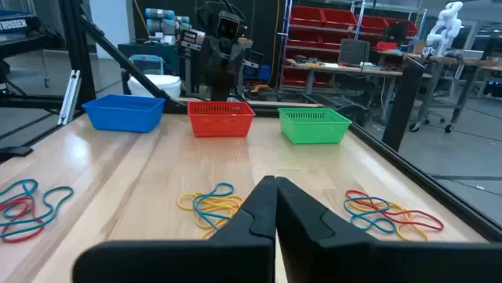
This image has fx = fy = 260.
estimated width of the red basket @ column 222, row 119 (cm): 13.7
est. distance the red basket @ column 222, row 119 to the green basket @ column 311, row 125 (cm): 19.8
